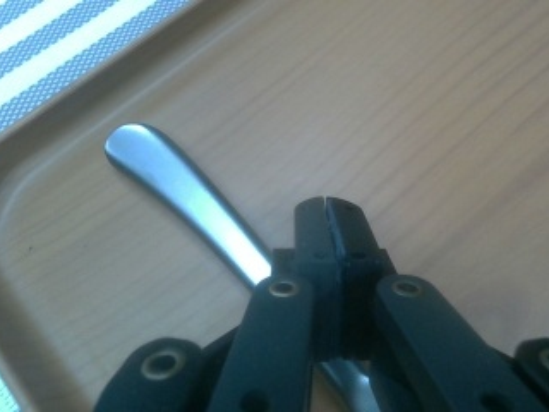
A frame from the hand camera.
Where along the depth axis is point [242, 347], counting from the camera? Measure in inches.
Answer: About 2.2 inches.
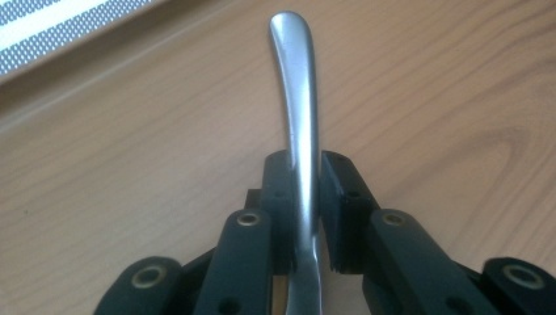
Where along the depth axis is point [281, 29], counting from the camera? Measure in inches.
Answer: About 4.6 inches.
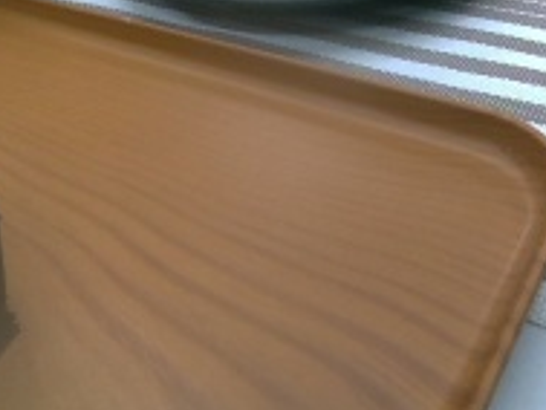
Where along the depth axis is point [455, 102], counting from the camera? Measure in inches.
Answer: About 8.2 inches.
